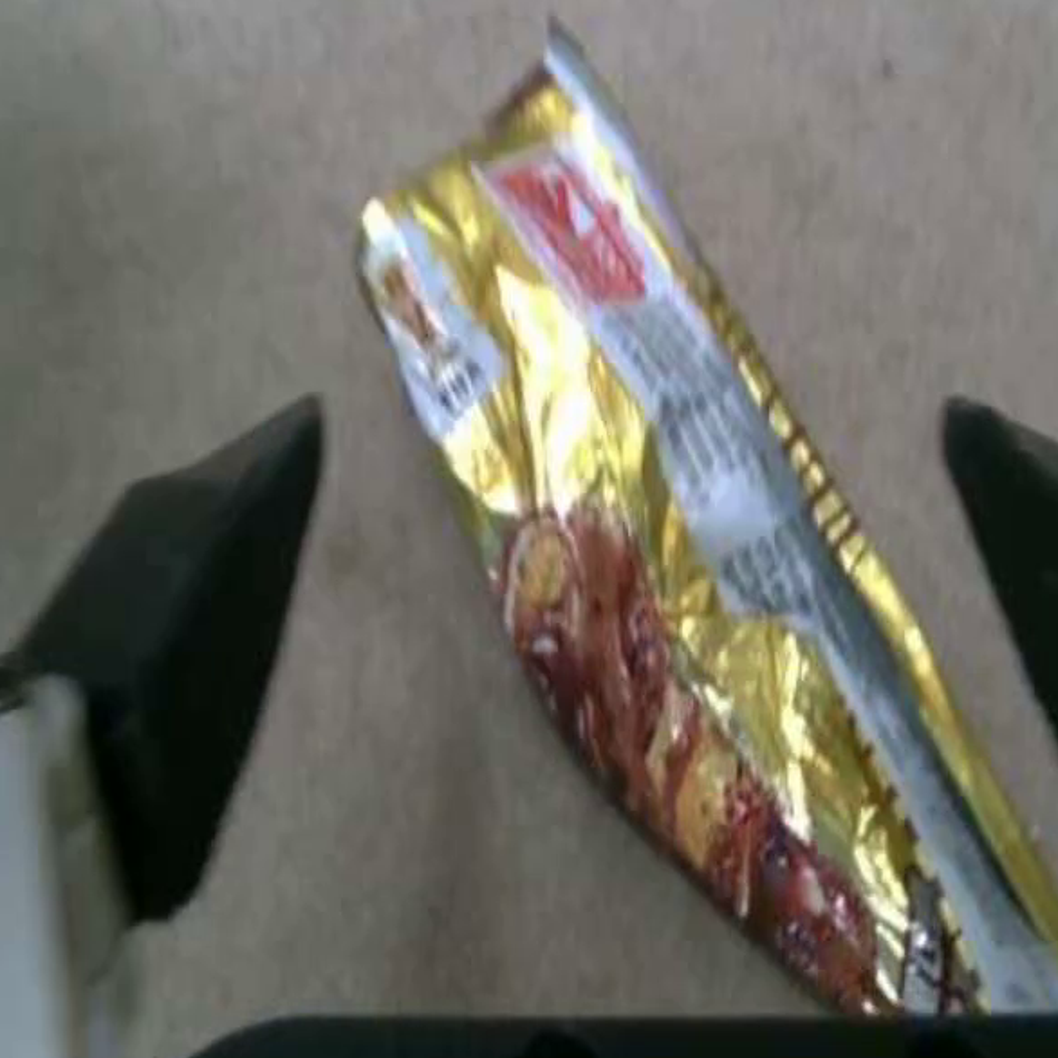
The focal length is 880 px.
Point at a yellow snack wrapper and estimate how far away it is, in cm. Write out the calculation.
Location: (703, 582)
Opposite edges: (533, 683), (846, 502)
Apparent size = √((846 − 533)² + (683 − 502)²) = 362 px
Real size ≈ 6.1 cm
Distance from the camera = focal length × real size / apparent size = 880 × 6.1 / 362 = 14.8 cm
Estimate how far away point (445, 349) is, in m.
0.159
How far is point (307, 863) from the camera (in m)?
0.152
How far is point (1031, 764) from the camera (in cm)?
16.3
